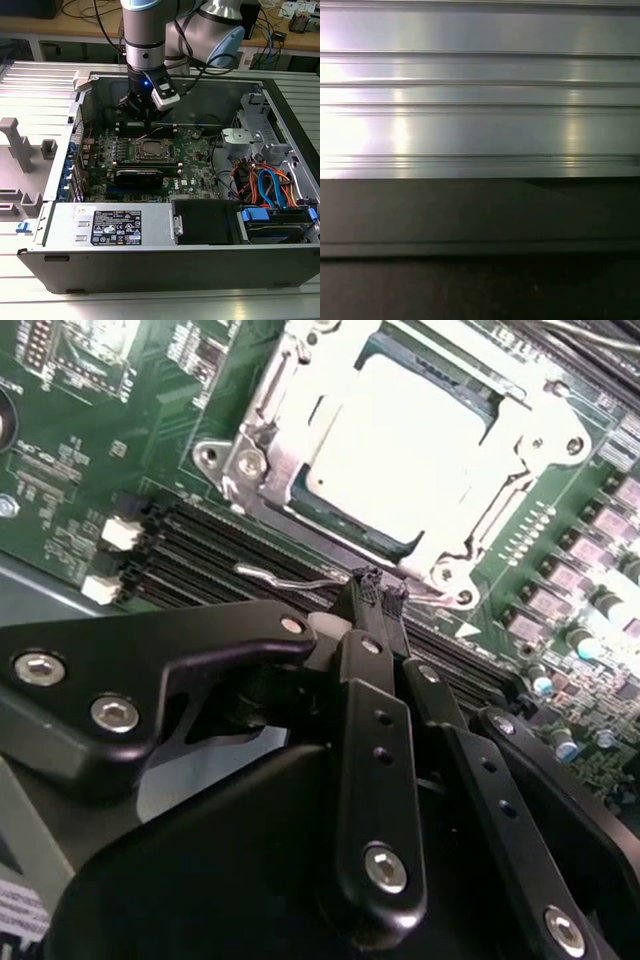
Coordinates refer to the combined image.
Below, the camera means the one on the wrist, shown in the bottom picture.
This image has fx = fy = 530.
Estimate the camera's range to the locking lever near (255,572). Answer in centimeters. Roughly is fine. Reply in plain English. Relative to the camera, the locking lever near (255,572) sits at a depth of 17 centimeters.
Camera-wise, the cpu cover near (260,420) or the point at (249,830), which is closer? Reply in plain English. Out of the cpu cover near (260,420) and the point at (249,830), closest to the camera is the point at (249,830).
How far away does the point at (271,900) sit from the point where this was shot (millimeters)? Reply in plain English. The point at (271,900) has a depth from the camera of 63 millimeters.
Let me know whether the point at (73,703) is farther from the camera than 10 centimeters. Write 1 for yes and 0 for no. 0
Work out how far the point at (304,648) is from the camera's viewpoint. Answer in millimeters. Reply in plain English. Along the camera's viewing axis, the point at (304,648) is 112 millimeters out.
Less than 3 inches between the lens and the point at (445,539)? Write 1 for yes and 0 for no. 0
